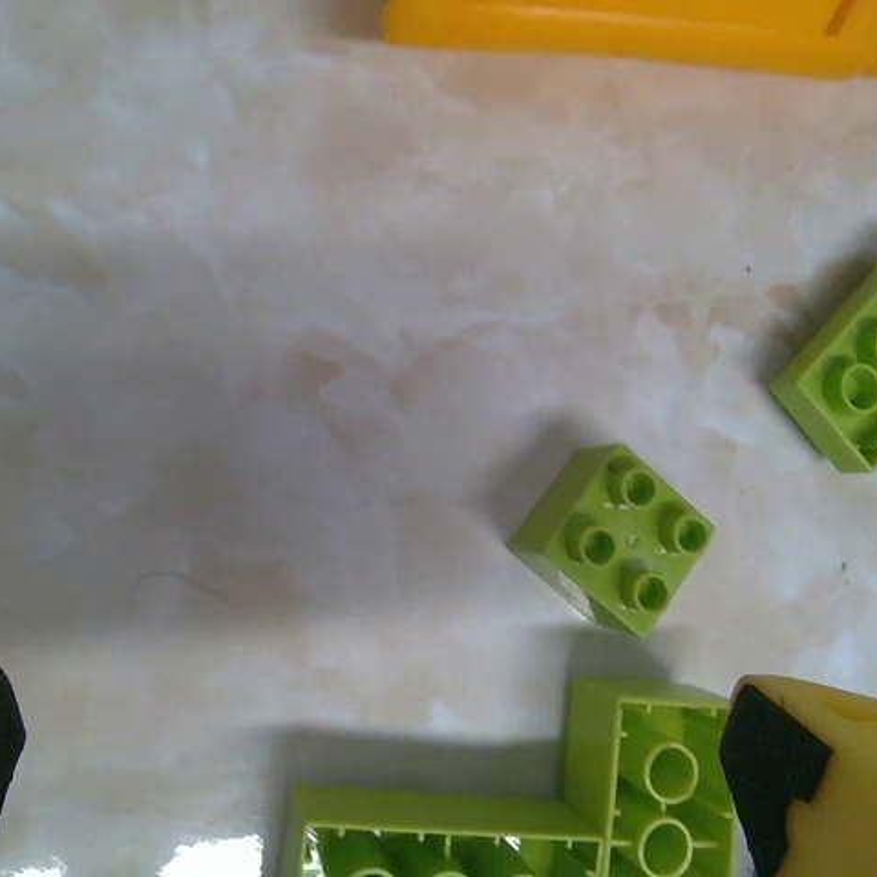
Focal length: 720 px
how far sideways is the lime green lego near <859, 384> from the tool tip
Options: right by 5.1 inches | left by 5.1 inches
right by 5.1 inches
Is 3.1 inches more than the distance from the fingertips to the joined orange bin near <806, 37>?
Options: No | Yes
No
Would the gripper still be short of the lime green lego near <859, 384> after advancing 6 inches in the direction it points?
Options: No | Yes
No
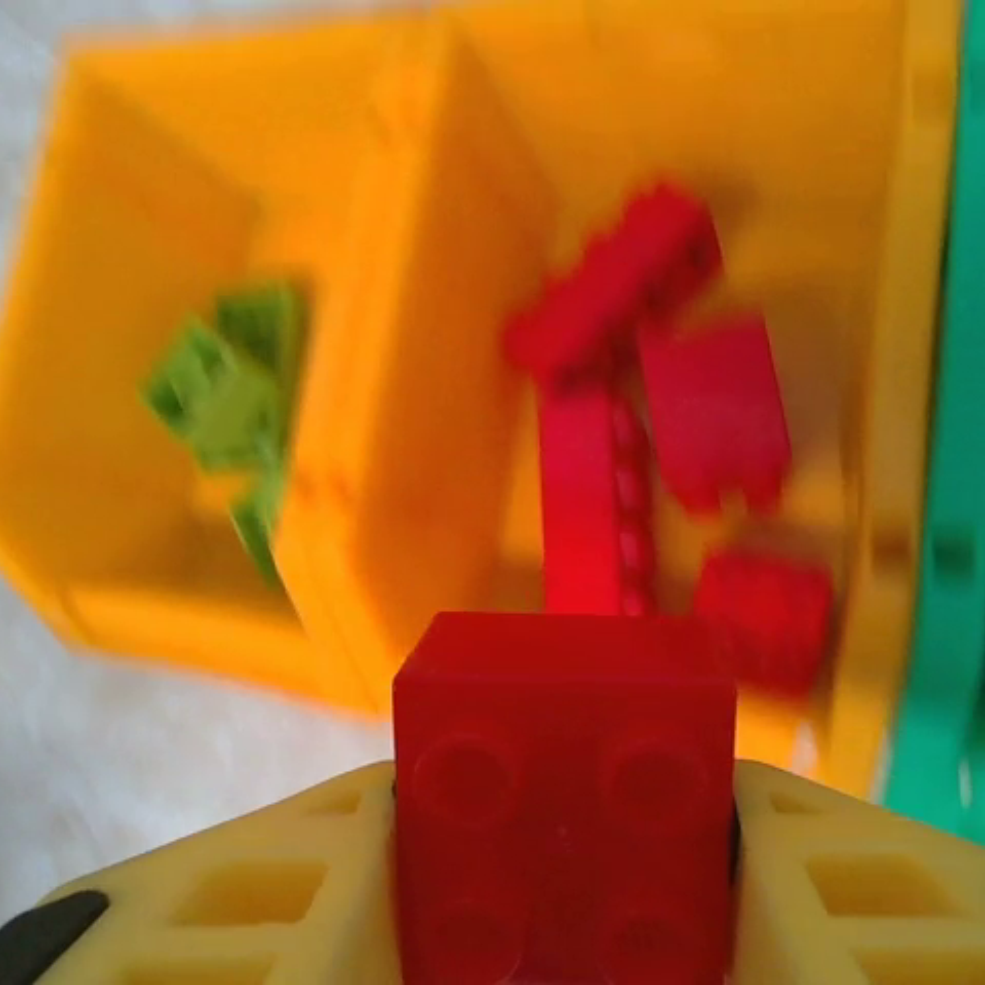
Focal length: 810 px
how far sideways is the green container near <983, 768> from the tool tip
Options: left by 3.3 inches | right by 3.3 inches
right by 3.3 inches
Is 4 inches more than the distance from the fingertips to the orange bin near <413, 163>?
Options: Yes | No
No
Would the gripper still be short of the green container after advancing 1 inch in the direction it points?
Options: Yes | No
Yes
